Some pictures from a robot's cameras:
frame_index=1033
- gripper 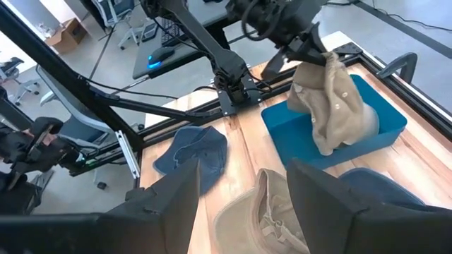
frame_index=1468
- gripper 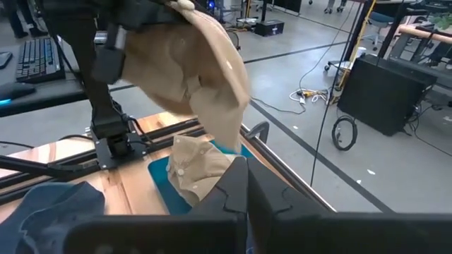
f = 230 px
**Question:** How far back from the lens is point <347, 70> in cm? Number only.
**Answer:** 245.0

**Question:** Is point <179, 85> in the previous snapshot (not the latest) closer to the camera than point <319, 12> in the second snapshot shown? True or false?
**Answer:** true

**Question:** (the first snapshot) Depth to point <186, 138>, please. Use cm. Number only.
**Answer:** 67.8

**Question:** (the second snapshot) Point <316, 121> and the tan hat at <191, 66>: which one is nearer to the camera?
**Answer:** tan hat at <191, 66>

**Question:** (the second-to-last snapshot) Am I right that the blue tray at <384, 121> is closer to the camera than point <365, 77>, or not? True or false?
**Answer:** true

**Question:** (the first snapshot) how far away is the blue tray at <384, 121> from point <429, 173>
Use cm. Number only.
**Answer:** 12.8

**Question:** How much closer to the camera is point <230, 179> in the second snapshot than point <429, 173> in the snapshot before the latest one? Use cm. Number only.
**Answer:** 35.2

